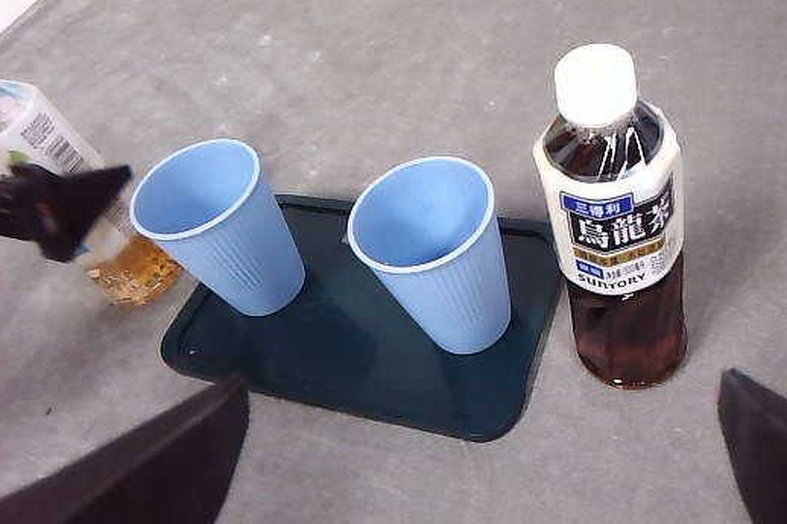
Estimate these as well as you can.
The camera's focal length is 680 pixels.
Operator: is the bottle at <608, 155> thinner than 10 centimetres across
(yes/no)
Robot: Yes
